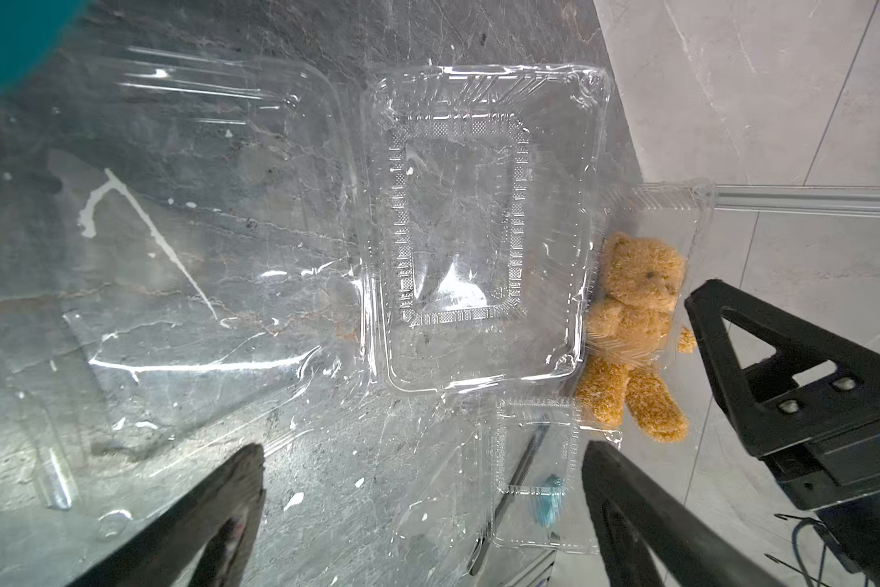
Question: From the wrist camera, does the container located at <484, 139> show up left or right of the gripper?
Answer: Easy: right.

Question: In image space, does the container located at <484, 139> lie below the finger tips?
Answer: No.

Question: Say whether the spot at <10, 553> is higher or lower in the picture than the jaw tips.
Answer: The spot at <10, 553> is lower in the picture.

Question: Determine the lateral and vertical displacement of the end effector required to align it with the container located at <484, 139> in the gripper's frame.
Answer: You'd move 5.0 cm right and 6.2 cm up.

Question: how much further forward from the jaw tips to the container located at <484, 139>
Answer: It's 23.8 cm.

